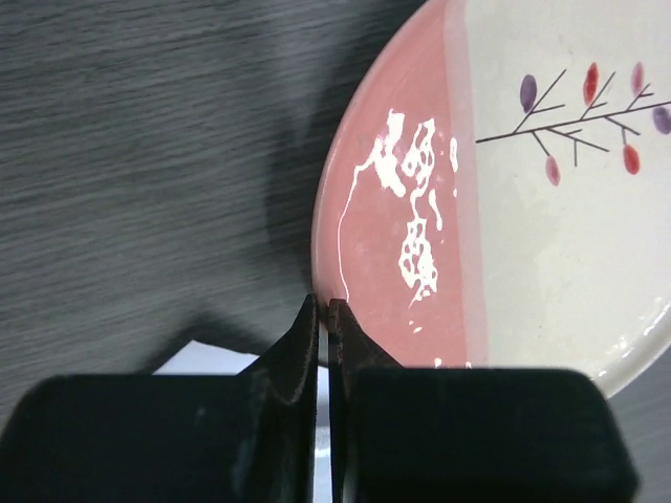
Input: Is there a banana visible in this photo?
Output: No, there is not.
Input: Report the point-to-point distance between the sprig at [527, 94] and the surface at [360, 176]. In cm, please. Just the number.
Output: 7.1
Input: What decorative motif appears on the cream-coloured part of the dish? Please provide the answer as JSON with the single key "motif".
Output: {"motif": "branching sprig with red, pink and purple oval buds"}
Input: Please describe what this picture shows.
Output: The picture shows the dark fingers of a gripper at the edge of a glossy pink and cream plate decorated with a sprig, above a dark grey wood-grained surface with a white object partly visible below.
